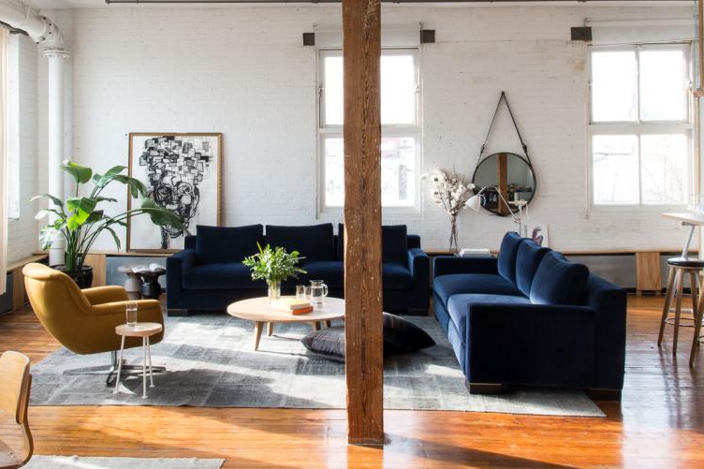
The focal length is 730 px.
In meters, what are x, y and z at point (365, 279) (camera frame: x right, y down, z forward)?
(0.07, 0.25, 4.20)

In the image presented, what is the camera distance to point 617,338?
5141 millimetres

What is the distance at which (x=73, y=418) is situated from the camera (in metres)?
4.60

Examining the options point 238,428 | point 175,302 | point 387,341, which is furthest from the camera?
point 175,302

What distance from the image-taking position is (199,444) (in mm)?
4274

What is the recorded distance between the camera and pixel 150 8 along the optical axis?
8567 mm

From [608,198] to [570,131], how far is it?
95 centimetres

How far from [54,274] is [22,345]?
185 centimetres

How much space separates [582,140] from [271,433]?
19.6 ft

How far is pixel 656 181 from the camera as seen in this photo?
29.7ft

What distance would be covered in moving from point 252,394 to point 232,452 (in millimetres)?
986

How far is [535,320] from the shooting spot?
513 cm

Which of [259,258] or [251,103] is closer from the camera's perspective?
[259,258]

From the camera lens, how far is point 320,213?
8911 millimetres

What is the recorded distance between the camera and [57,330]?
4972 millimetres

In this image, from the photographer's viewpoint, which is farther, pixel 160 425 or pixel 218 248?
pixel 218 248

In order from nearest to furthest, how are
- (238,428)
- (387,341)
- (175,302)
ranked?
(238,428)
(387,341)
(175,302)

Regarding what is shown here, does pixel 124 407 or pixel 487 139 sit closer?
pixel 124 407

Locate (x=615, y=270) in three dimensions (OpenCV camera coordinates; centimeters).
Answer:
(311, 40, 895)

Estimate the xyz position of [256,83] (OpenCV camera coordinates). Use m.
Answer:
(-1.16, -1.84, 8.71)

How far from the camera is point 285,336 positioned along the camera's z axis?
22.3 ft

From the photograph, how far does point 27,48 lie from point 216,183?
274 cm

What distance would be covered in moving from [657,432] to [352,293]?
2.06 metres
